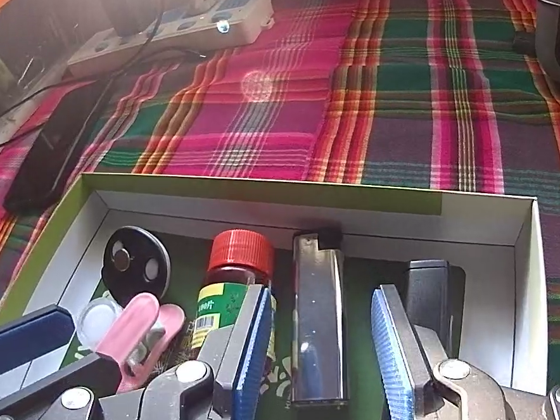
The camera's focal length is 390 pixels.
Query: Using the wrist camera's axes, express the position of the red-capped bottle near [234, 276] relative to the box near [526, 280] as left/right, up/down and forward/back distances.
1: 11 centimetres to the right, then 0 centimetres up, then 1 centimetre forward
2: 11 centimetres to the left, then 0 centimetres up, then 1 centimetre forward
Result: 2: 11 centimetres to the left, then 0 centimetres up, then 1 centimetre forward
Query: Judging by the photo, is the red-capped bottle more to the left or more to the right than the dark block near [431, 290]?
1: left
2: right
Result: 1: left
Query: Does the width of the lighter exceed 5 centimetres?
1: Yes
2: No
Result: 2: No
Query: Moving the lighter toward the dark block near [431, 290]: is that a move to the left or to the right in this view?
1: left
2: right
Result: 2: right
